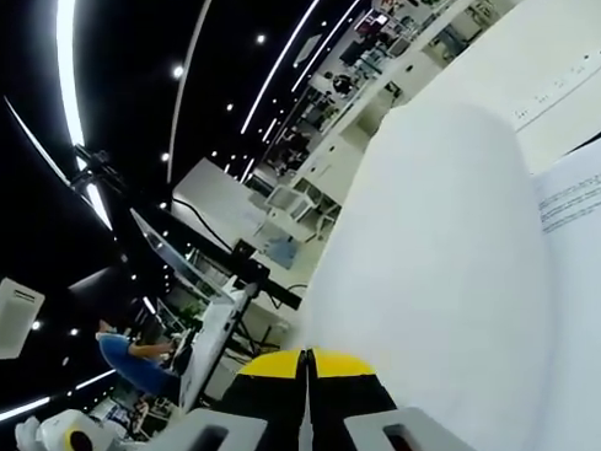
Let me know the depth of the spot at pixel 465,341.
approx. 15.9 cm
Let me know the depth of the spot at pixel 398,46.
approx. 298.5 cm
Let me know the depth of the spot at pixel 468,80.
approx. 43.8 cm
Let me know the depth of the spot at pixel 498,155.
approx. 24.8 cm
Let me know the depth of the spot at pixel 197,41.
approx. 218.8 cm
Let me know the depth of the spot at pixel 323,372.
approx. 8.5 cm
